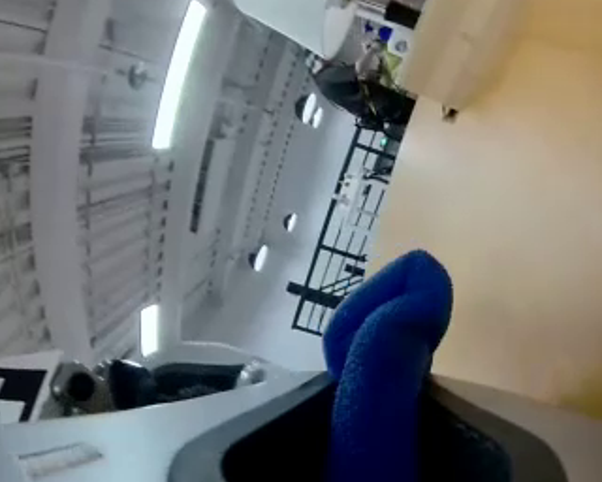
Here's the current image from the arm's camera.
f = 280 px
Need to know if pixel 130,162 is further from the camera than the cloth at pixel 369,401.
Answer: yes
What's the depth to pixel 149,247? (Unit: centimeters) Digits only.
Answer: 356.6
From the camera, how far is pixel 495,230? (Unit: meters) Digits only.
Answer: 0.149
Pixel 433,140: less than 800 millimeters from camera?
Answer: yes
